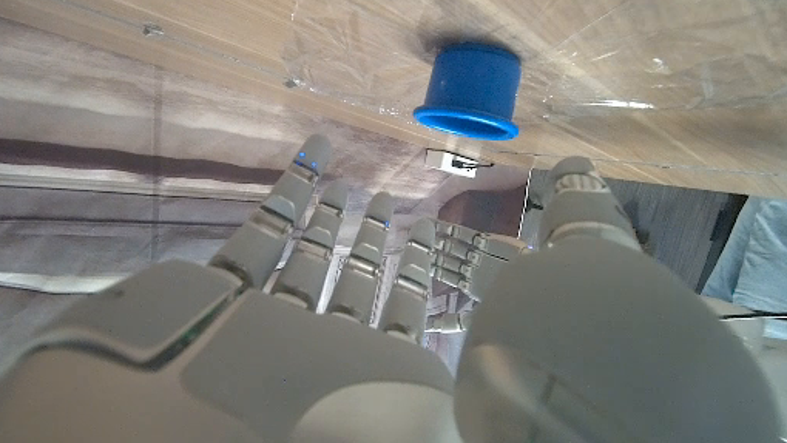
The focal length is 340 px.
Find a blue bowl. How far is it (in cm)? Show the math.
Position in the image: (469, 107)
Endpoints: (463, 134), (481, 45)
Size in pixels = sqrt((481 - 463)^2 + (134 - 45)^2) = 91 px
Real size ≈ 6.3 cm
Distance from the camera = focal length * real size / size in pixels = 340 * 6.3 / 91 = 23.5 cm
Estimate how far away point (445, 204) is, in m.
1.058
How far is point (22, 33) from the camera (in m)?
0.521
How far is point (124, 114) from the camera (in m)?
0.605
